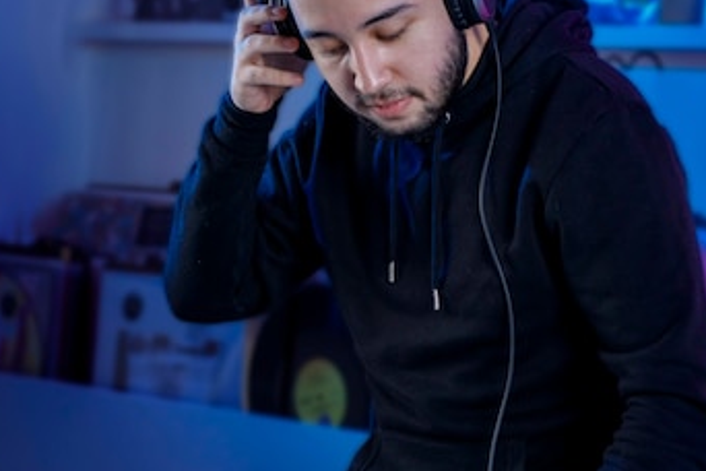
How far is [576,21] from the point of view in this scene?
6.31ft

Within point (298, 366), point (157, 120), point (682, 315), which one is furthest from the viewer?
point (157, 120)

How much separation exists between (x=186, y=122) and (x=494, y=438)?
2.28m

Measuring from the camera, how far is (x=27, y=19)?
408 centimetres

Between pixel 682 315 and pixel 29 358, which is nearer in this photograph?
pixel 682 315

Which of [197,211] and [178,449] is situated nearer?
[197,211]

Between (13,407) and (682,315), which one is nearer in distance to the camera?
(682,315)

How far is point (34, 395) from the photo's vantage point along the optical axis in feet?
11.7

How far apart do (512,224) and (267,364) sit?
5.05 ft

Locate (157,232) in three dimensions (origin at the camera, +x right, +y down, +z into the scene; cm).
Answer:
(-36, -1, 372)

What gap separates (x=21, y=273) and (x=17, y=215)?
0.47 metres

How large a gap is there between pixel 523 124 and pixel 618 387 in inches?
10.0

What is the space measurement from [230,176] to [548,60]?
34cm

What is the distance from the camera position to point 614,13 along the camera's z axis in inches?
129

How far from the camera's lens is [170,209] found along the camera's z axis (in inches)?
147

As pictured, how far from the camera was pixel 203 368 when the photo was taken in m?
3.43

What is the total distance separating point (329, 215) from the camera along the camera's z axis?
1980 millimetres

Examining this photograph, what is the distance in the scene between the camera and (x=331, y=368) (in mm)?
3245

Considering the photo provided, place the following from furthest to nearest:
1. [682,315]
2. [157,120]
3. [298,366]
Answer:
[157,120] > [298,366] > [682,315]

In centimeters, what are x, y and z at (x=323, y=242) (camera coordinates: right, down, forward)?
(-3, 1, 199)

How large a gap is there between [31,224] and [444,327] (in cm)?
241

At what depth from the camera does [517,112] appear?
183cm

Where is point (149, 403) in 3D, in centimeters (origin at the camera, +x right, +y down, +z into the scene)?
(-35, 29, 343)
